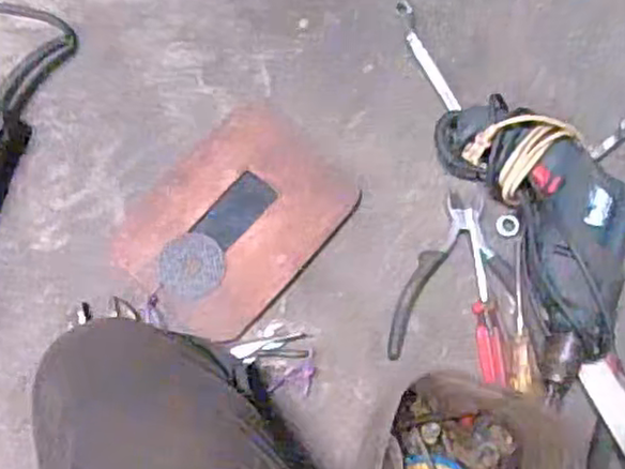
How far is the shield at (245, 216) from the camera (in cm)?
72.7
